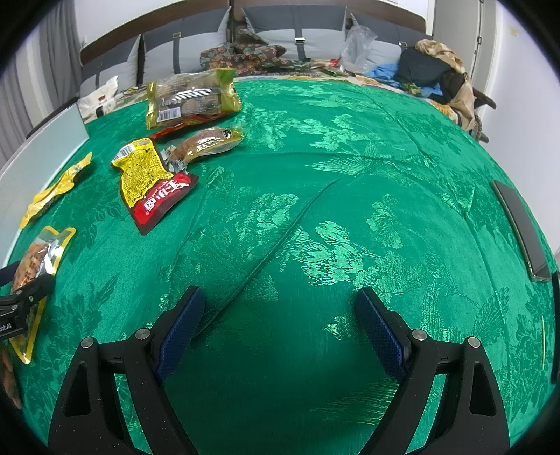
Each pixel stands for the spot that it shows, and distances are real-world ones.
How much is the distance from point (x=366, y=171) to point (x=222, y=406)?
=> 21.5 centimeters.
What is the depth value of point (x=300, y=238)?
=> 14.4 centimeters.
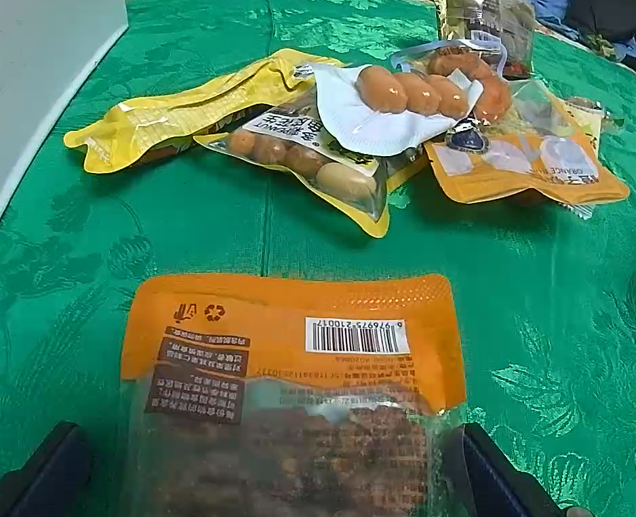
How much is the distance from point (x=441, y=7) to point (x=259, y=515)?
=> 34.3 centimeters.
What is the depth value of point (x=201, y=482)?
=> 8.4 centimeters.
